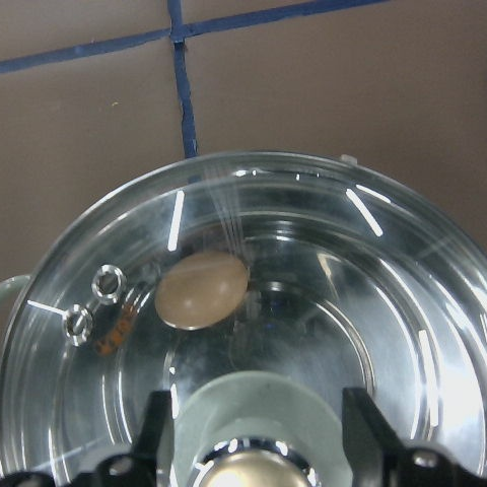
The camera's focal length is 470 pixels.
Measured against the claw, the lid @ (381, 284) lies right.
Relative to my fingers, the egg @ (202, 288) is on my left.
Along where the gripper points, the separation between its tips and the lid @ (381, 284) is 10.1 centimeters.
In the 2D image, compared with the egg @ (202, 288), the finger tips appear lower.
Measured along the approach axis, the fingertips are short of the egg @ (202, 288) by 11.6 centimeters.
